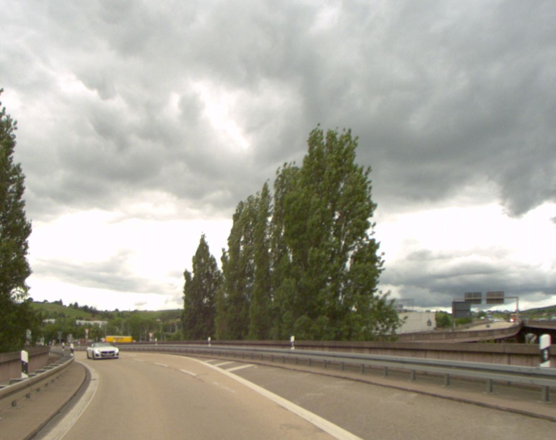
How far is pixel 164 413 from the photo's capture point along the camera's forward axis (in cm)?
889

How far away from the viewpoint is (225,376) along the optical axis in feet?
53.7

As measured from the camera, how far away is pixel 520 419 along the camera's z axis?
26.3ft

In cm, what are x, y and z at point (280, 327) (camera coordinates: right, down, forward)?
(21, 856, 3729)

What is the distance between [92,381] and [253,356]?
482 inches

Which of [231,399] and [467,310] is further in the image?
[467,310]

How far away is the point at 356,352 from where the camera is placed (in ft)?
55.8

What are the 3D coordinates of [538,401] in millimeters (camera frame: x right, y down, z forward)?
(4566, 3243, 8686)

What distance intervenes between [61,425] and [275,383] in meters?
7.53

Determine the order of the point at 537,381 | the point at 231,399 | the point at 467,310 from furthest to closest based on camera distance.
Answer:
the point at 467,310, the point at 231,399, the point at 537,381

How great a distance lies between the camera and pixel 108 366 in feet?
76.9

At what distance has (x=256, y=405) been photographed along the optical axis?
9.82m

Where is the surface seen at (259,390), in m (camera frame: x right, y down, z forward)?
(-0.48, 4.69, 12.45)

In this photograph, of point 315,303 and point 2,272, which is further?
point 315,303

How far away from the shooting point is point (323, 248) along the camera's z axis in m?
34.5

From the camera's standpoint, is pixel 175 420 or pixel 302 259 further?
pixel 302 259

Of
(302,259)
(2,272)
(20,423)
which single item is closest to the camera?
(20,423)

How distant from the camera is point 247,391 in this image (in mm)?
12238

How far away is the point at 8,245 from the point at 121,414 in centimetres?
2016

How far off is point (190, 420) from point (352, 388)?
18.4 feet

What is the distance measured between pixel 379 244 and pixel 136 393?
28.6 m

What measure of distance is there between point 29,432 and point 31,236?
76.0 ft

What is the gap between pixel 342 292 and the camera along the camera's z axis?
33.9m
